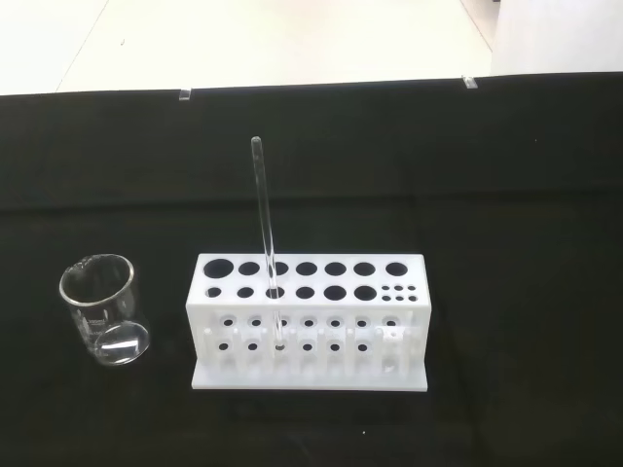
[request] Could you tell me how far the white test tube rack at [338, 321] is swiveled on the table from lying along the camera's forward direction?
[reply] About 87 degrees.
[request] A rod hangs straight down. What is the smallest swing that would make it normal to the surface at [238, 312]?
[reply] About 84 degrees.
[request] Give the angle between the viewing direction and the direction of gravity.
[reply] About 49 degrees.
